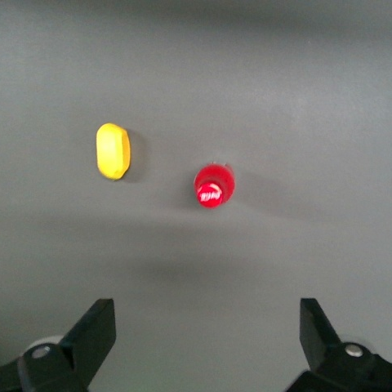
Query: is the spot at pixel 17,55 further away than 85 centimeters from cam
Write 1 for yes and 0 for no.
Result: 0
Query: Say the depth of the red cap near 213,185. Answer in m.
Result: 0.321 meters
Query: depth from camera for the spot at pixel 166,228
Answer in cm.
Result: 51.8 centimeters
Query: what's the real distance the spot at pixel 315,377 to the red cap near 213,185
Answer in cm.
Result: 25.2 centimeters
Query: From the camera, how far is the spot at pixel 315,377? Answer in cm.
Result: 7.5 centimeters
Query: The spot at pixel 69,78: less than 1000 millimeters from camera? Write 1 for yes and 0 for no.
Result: 1
